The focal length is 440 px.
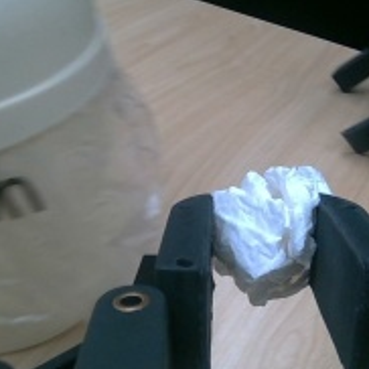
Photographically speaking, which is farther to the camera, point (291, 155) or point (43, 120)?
point (291, 155)

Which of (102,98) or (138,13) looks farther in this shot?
(138,13)

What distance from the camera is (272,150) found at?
1.138ft

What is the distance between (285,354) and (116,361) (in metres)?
0.187

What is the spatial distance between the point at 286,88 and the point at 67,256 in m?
0.307

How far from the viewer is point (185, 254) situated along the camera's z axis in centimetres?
7.9

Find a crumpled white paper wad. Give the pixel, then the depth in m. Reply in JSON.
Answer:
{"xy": [268, 230], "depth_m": 0.100}

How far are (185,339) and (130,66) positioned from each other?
1.309ft

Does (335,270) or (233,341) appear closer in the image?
(335,270)

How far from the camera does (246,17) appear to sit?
0.539 meters

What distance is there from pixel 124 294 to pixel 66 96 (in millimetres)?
101

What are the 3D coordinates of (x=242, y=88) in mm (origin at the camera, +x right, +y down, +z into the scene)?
(55, -90, 417)

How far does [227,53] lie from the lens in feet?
1.532

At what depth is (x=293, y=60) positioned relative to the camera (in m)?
0.461

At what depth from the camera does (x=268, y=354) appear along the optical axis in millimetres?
222

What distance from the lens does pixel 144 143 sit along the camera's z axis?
220mm

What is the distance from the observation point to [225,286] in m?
0.252

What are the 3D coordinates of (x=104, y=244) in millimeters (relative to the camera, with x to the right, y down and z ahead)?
(-34, 26, 192)
